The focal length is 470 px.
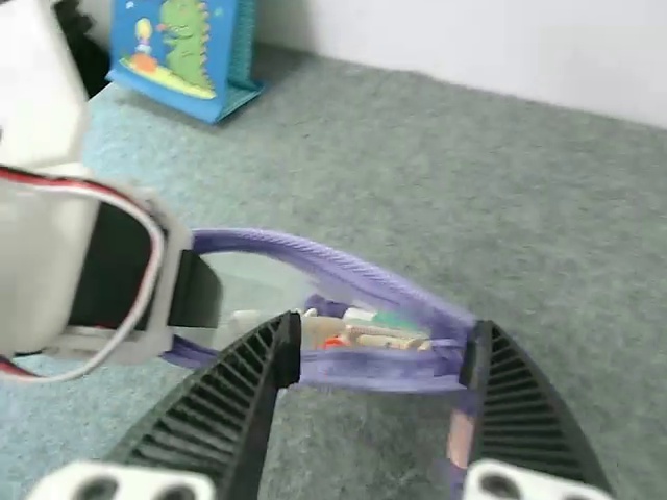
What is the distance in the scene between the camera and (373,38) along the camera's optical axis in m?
0.488

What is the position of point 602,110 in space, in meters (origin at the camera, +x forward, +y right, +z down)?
(0.404, 0.234, -0.115)

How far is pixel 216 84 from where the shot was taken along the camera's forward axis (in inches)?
20.41

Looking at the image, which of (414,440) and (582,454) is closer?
(582,454)

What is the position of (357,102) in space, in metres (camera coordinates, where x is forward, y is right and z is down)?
(0.493, 0.031, -0.149)

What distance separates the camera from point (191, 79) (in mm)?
531

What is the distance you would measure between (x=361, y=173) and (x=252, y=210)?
0.107 m

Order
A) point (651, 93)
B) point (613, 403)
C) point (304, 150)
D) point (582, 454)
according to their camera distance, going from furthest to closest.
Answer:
point (304, 150) → point (651, 93) → point (613, 403) → point (582, 454)

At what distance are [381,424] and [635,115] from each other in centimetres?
32.3

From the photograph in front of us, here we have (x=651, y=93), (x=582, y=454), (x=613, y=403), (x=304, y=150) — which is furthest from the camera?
(x=304, y=150)

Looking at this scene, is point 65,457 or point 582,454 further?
point 65,457

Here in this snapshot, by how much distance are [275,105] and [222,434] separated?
47.5 cm

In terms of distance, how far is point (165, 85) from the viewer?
548mm

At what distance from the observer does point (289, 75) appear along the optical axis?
549 millimetres

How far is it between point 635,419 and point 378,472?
15.1cm

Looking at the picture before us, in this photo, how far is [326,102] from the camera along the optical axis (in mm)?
505

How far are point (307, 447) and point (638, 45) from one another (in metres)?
0.376

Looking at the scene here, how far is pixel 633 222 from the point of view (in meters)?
0.340

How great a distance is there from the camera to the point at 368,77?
512mm

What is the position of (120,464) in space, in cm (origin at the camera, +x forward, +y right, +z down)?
(7.8, -3.4, 3.6)

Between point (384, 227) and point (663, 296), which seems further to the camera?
point (384, 227)

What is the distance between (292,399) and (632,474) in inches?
8.06

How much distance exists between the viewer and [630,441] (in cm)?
26.6
